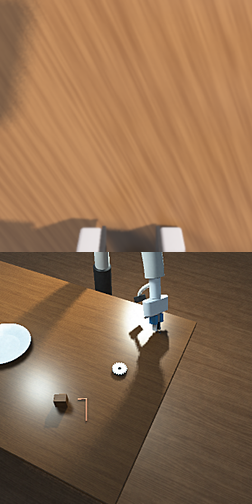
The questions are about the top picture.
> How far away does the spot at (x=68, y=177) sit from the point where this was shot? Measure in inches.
Close to 4.6 in.
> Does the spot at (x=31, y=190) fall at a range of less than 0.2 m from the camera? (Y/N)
Y
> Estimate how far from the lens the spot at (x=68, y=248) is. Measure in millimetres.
The depth is 140 mm.
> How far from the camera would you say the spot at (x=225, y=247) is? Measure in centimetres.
It's 12.2 cm away.
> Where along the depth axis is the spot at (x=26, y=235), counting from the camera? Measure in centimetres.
14.0 cm, roughly.
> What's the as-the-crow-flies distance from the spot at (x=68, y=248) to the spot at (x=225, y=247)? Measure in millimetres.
I'd say 50 mm.
